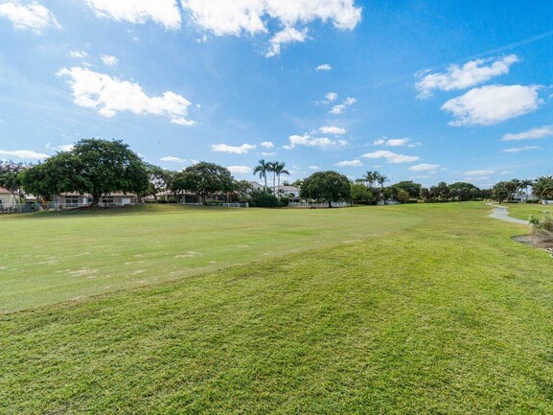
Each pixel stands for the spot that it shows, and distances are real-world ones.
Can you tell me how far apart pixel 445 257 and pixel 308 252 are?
3816mm

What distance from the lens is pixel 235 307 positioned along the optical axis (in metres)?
4.00

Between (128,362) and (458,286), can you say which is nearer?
(128,362)

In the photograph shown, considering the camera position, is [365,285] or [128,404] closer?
[128,404]

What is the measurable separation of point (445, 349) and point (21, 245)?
1219 centimetres

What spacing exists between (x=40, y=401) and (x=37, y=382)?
29cm

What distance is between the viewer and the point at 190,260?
6952 millimetres

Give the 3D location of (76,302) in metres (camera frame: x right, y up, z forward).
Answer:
(-2.97, -1.41, 4.06)

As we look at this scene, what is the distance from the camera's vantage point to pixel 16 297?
429cm

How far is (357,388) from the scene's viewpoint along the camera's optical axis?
94.6 inches

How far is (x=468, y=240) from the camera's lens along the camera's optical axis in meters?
10.7

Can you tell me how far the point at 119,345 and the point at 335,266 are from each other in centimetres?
454

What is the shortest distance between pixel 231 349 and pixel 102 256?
613 centimetres

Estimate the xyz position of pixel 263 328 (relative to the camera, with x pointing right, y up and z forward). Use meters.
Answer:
(-0.16, -1.53, 3.40)

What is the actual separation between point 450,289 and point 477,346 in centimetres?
196

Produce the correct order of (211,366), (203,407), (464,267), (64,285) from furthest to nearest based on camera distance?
(464,267)
(64,285)
(211,366)
(203,407)

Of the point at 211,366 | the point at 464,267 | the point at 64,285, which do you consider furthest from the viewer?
the point at 464,267

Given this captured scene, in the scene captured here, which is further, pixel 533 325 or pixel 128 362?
pixel 533 325

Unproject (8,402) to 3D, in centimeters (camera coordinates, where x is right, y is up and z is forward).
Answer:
(-214, -155, 220)

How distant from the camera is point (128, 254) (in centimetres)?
772

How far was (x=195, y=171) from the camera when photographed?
6036 cm

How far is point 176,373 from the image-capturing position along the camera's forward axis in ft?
8.43

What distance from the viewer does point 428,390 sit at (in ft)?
7.77
